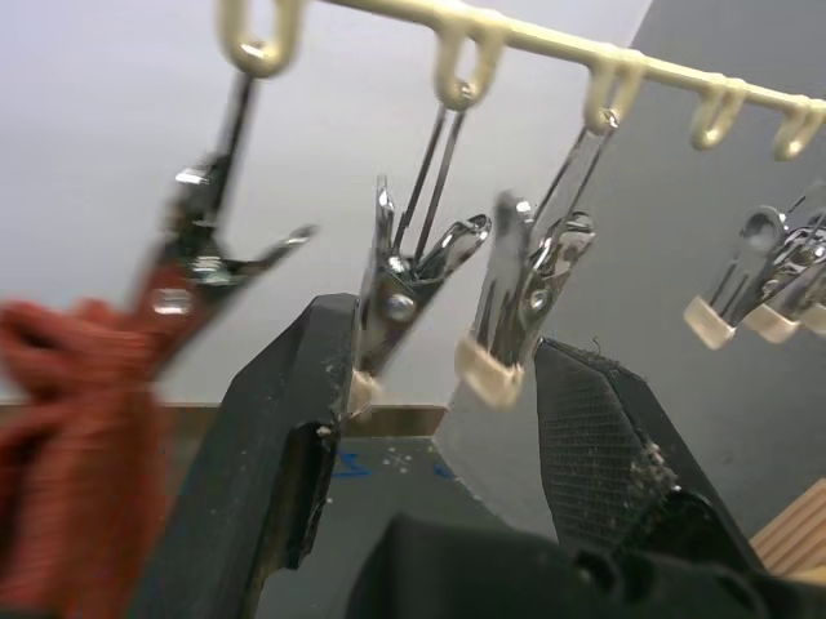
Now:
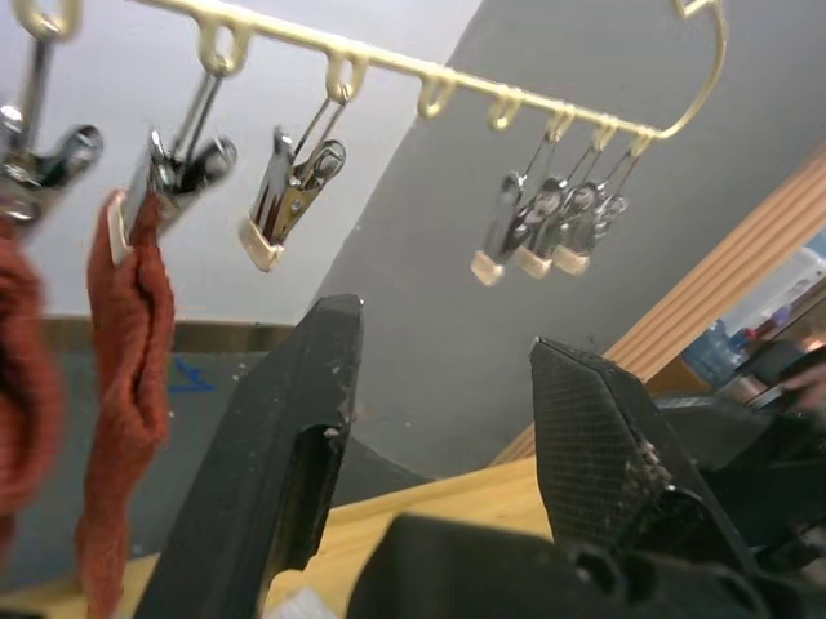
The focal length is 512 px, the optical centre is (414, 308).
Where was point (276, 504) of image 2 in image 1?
on the gripper
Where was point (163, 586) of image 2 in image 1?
on the gripper
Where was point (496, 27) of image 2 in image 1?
[663, 43]
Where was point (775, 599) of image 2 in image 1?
on the gripper
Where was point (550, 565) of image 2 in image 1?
on the gripper
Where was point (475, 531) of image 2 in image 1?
on the gripper
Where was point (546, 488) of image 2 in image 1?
on the gripper
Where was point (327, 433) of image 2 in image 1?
on the gripper
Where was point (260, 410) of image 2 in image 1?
on the gripper
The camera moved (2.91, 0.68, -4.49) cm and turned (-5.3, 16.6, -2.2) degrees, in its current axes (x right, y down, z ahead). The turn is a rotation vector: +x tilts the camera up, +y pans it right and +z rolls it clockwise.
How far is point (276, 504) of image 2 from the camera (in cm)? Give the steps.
Match in image 1: it moves with the camera, so can't triangulate
Depth ≈ 5.4 cm
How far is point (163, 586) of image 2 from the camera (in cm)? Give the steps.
Match in image 1: it moves with the camera, so can't triangulate
Depth ≈ 4.6 cm
